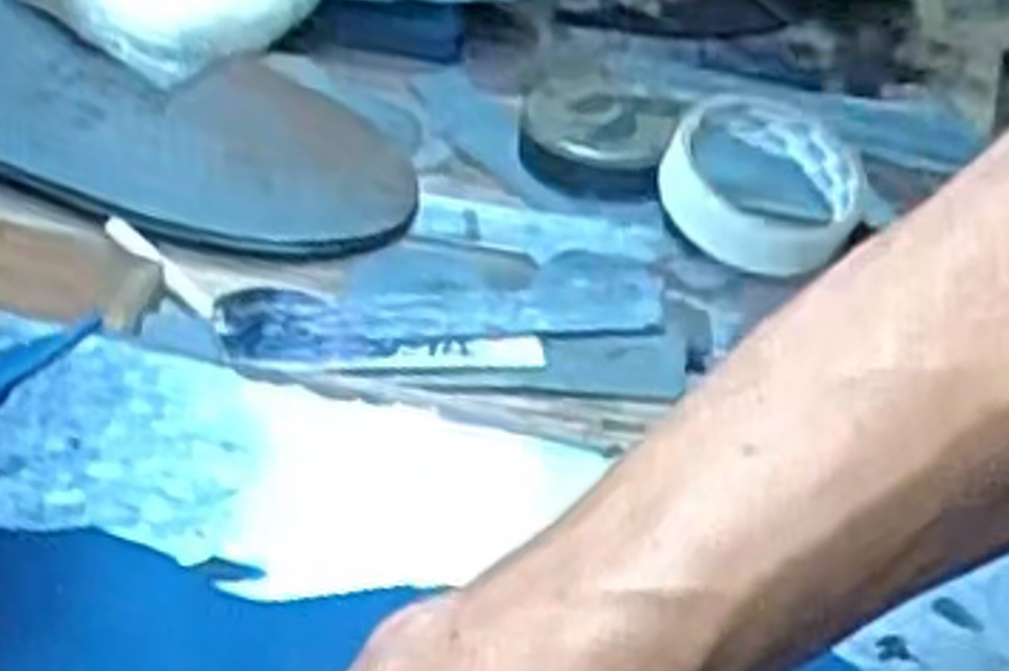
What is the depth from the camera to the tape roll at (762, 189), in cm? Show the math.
Edges: (657, 188), (869, 188)
Actual size parallel to the image plane ~ 9.2 cm
Apparent size = 869 - 657 = 212 px
Focal length ~ 1660 px
Distance from the camera = focal length * actual size / apparent size = 1660 * 9.2 / 212 = 72.0 cm
